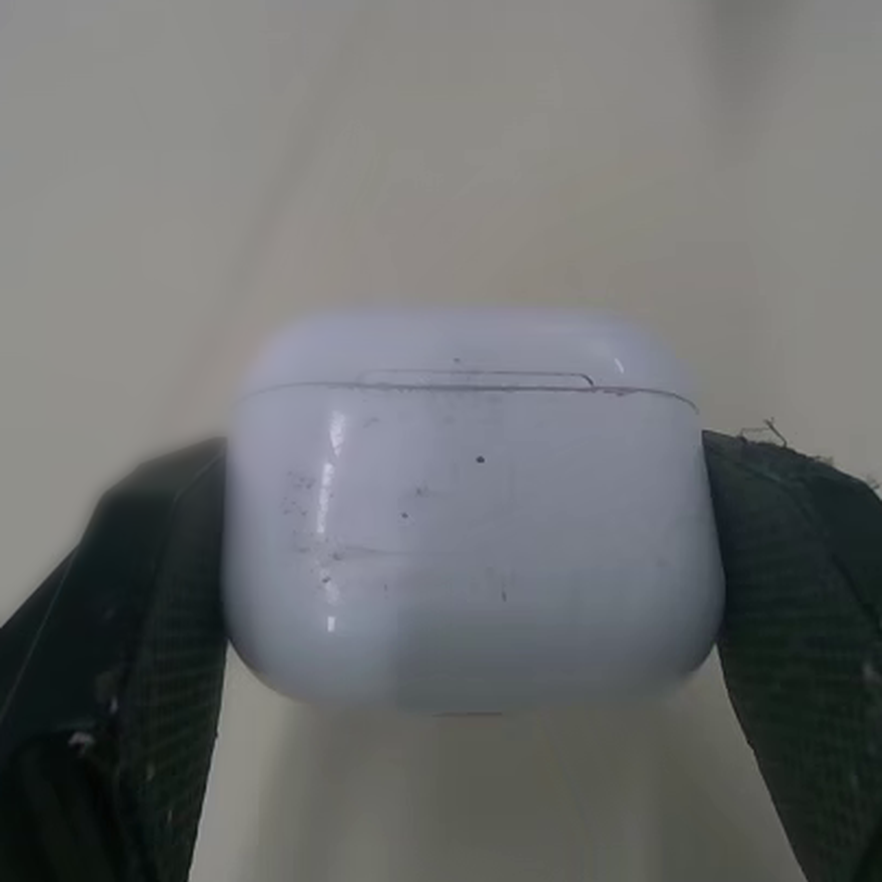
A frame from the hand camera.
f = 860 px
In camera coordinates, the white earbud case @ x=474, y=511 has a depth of 79 millimeters.
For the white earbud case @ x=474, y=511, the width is 48 millimeters.
